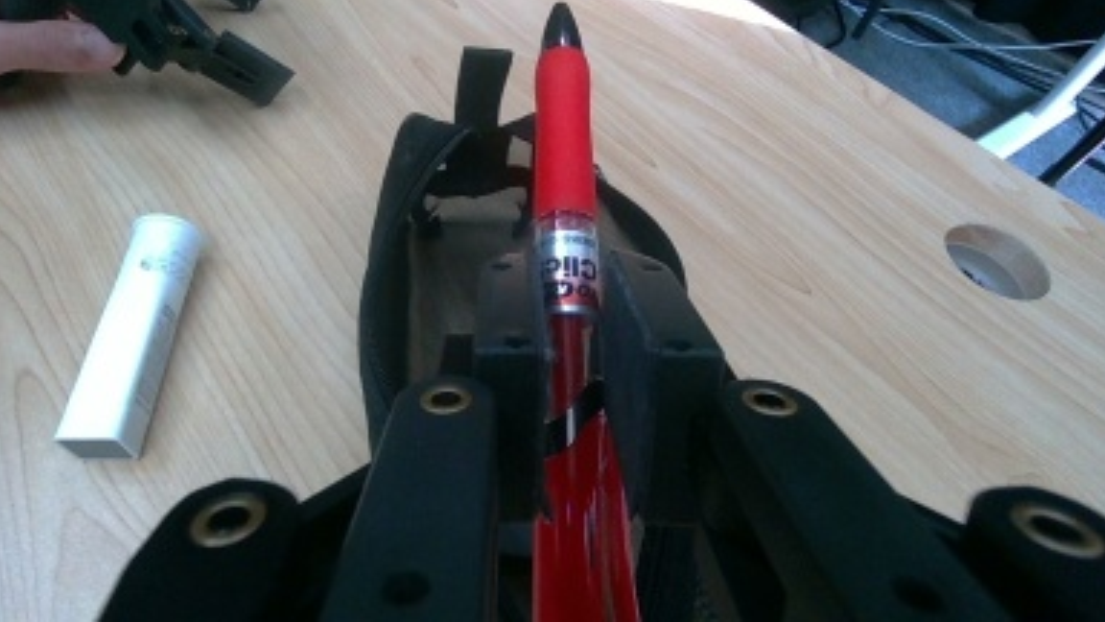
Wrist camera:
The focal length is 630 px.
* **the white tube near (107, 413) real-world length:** 9.0 cm
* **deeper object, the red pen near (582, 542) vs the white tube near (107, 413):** the white tube
